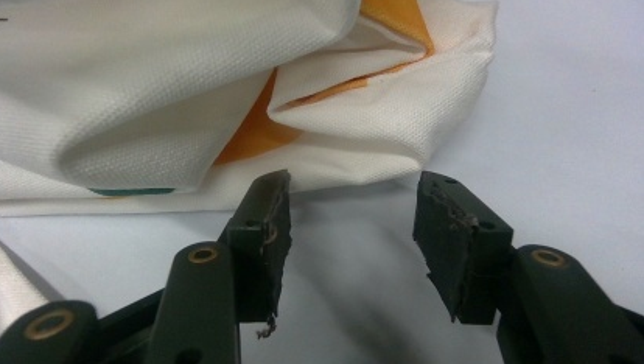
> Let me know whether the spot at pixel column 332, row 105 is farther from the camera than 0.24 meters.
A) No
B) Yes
A
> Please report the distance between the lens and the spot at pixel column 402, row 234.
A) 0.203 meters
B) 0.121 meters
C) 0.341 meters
B
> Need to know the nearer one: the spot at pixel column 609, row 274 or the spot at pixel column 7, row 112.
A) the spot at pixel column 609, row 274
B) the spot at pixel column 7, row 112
B
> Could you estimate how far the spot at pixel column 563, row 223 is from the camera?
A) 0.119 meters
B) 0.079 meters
A
